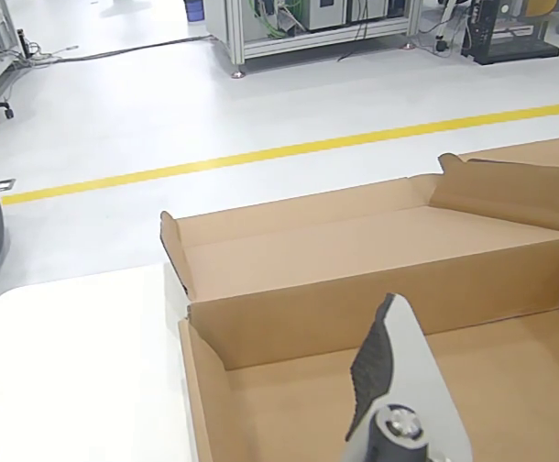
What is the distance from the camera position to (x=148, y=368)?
0.364 meters

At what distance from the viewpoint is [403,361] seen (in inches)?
3.97

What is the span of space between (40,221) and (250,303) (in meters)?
1.715

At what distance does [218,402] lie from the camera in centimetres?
28.5

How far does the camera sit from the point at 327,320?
36.4 centimetres

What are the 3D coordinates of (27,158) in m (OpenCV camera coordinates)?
(-1.357, -0.424, 2.213)

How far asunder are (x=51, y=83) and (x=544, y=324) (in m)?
3.557

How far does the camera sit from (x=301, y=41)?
2.984m

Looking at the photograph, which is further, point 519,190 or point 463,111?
point 463,111

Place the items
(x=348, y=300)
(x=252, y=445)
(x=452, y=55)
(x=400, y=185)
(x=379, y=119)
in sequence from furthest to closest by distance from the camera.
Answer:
(x=452, y=55) → (x=379, y=119) → (x=400, y=185) → (x=348, y=300) → (x=252, y=445)

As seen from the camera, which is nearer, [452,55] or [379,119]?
[379,119]

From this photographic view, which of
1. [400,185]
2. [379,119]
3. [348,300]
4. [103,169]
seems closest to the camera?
[348,300]

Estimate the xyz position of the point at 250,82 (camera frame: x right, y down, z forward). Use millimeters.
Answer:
(-181, -913, 2859)

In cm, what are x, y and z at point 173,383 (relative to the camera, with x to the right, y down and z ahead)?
(-8.6, 12.9, 35.5)

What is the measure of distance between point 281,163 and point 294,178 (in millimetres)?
139

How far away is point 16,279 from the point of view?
1.443m

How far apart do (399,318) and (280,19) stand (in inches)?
125.61

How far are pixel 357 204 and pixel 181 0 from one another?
4.583 m

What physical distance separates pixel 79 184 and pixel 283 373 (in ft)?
6.224

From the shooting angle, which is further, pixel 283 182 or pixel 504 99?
pixel 504 99

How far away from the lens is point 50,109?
2.740 meters

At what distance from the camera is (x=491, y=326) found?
0.402 meters

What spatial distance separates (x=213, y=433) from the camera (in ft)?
0.815
